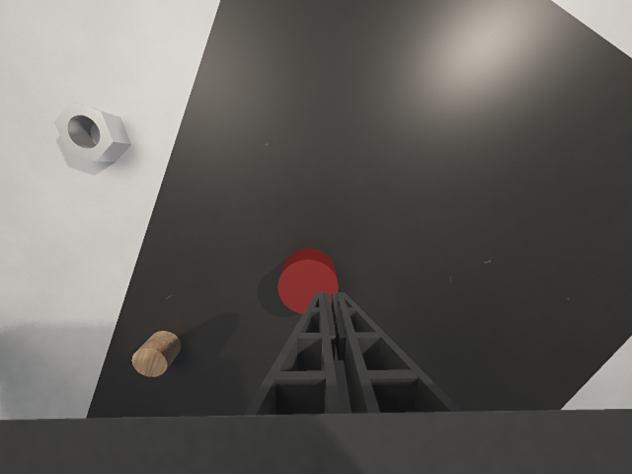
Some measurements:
Looking at this photo, what's the depth of the nut seen at <81, 137>? A rough figure will do.
around 17 centimetres
Quick check: how far is the nut seen at <81, 137> from the spot at <609, 290>? A rough figure will do.
around 44 centimetres
The cylinder seen at <306, 278> vs the spot at <478, 408>: is the first one nearer the camera?
yes
What's the z-distance of the spot at <609, 290> from the camera? A rough figure will do.
around 21 centimetres
Tell me the distance between the spot at <324, 220> and the cylinder seen at <306, 278>. A rough figure will do.
around 5 centimetres
How far away from the viewer does the spot at <156, 302> sit? A rough figure will do.
around 21 centimetres
